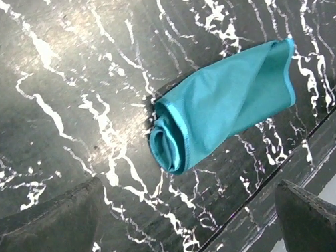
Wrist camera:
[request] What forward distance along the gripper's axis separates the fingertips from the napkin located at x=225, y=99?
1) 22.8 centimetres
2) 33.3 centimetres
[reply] 1
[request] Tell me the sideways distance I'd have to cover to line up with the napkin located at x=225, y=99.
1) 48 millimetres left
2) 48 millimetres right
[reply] 2
